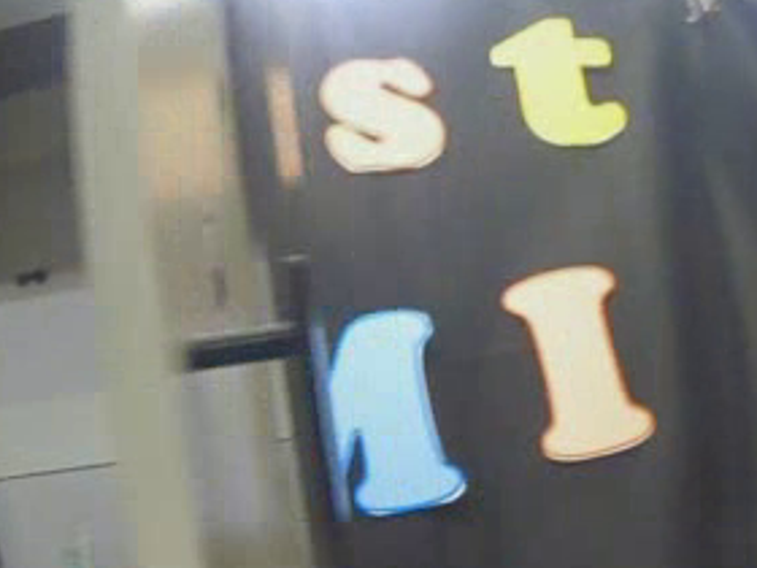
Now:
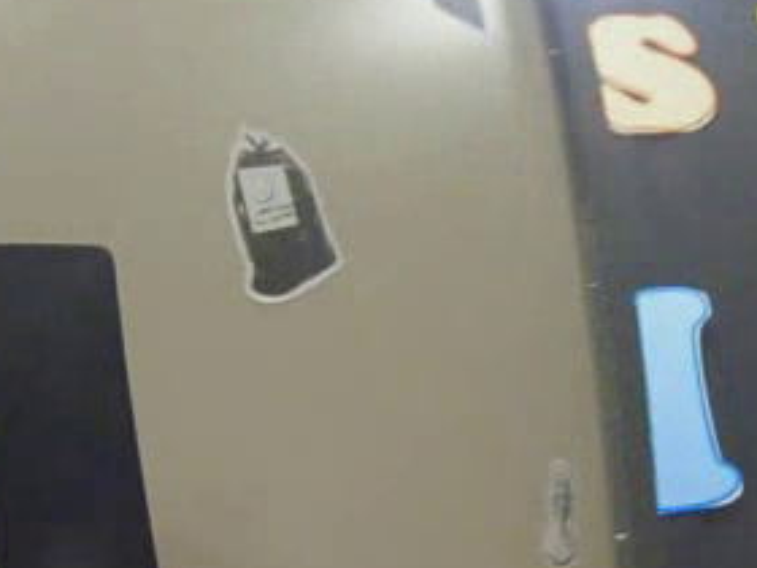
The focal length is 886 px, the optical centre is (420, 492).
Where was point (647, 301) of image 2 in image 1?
[368, 323]
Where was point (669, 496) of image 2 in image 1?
[385, 496]
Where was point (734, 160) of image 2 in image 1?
[457, 192]
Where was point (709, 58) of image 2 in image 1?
[441, 97]
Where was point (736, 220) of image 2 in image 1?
[458, 246]
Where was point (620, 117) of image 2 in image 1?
[354, 156]
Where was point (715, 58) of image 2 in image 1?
[446, 97]
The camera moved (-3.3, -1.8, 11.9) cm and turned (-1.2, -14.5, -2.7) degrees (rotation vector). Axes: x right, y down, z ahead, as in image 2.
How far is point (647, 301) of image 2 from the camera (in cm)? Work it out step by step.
Match in image 1: (368, 323)
Lens distortion: too large to triangulate
Estimated depth ≈ 99.0 cm
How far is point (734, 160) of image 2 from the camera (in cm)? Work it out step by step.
Match in image 1: (457, 192)
Lens distortion: too large to triangulate
Estimated depth ≈ 97.1 cm
